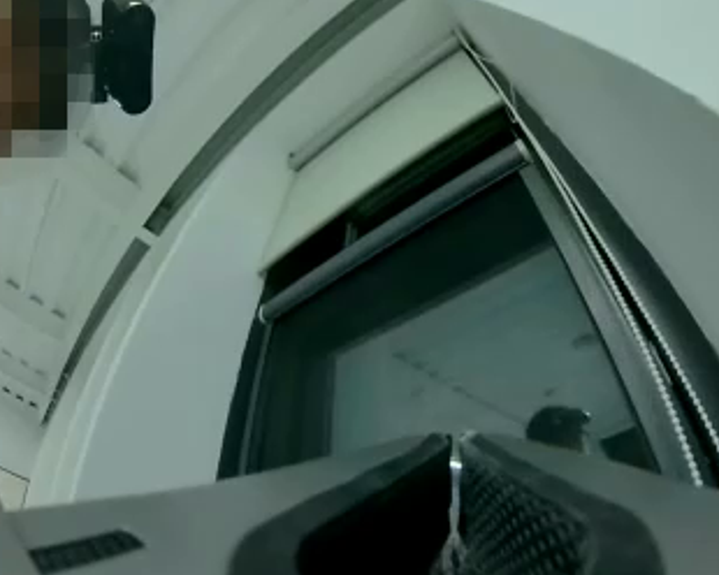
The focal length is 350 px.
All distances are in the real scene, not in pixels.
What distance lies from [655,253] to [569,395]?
18.5 cm

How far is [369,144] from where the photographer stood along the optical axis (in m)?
0.969

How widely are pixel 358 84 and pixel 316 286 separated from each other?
789mm

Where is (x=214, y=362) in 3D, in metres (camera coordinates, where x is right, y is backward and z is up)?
(-0.328, -0.796, -0.169)

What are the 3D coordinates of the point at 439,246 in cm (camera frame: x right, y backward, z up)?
(14.7, -63.4, 7.5)

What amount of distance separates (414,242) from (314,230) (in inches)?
12.45

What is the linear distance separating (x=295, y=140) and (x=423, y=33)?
0.630m

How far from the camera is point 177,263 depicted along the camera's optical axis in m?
0.841

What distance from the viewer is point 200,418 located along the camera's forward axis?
711 mm

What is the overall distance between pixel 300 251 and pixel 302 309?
19.0cm

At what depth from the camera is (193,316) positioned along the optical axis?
0.811 meters

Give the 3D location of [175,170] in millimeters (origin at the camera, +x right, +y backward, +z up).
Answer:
(-939, -1680, 557)

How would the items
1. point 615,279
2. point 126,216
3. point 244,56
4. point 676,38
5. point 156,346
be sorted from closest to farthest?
1. point 676,38
2. point 615,279
3. point 156,346
4. point 244,56
5. point 126,216

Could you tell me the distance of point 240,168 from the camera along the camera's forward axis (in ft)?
3.761

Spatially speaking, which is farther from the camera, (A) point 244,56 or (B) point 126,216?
(B) point 126,216

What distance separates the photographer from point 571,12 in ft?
0.648

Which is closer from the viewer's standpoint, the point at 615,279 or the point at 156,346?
the point at 615,279

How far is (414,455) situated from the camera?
92mm

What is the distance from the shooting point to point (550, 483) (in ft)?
0.223

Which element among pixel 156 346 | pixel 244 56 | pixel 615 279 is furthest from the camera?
pixel 244 56

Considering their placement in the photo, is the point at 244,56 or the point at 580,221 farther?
the point at 244,56

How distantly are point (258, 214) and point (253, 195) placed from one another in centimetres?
7.2

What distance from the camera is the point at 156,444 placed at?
0.623 m
